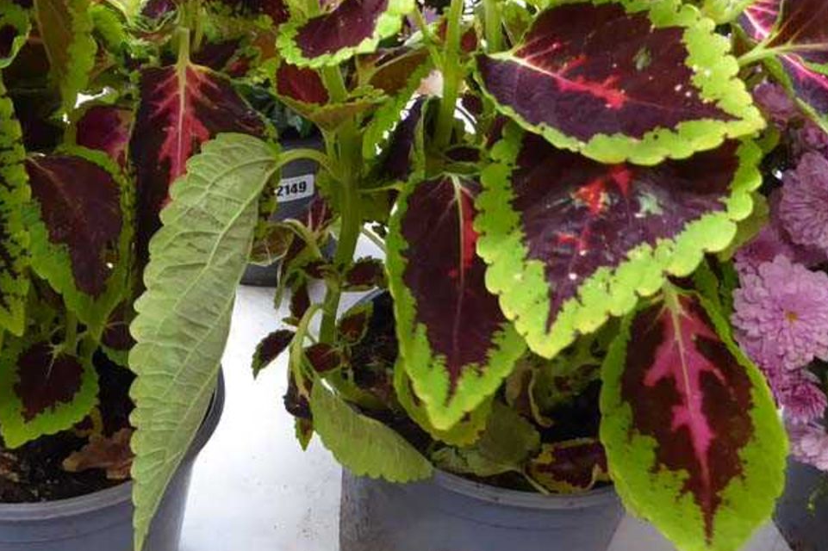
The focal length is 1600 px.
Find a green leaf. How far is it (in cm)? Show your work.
Location: (190, 306)
Endpoints: (134, 544), (233, 134)
Size in the image = sqrt((233 - 134)^2 + (544 - 134)^2) = 422 px
Actual size ≈ 17.3 cm
Distance from the camera = focal length * actual size / size in the image = 1600 * 17.3 / 422 = 65.6 cm
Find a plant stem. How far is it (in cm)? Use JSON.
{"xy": [453, 50], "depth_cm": 69.3}
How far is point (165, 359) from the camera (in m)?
0.643
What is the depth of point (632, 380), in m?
0.722
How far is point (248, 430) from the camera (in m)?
1.051
